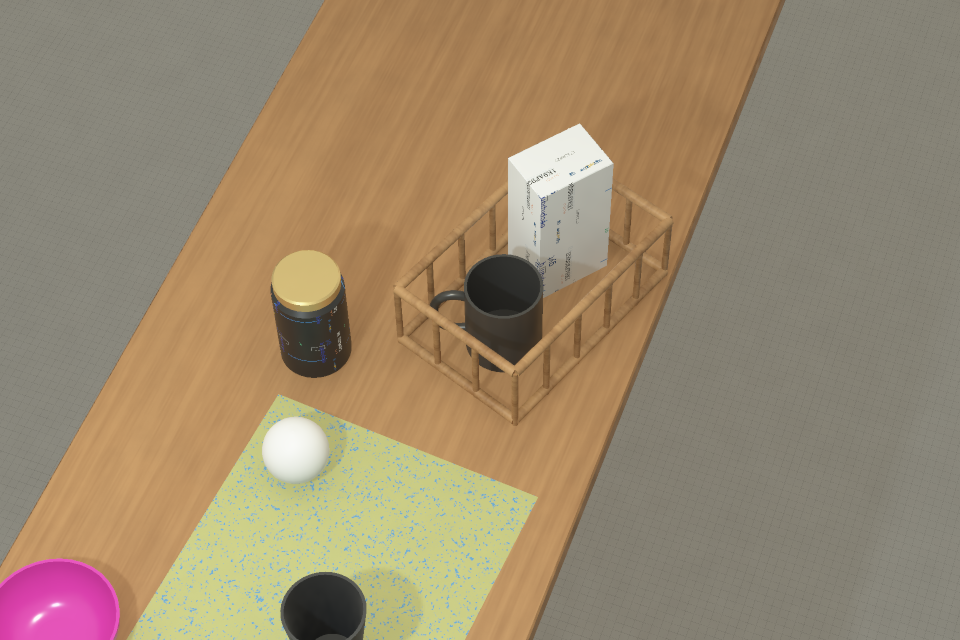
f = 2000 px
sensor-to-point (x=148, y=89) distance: 3.4m.
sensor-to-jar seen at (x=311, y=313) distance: 2.0m.
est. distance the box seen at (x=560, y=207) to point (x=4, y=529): 1.2m.
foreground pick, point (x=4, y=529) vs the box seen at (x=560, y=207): The box seen at (x=560, y=207).
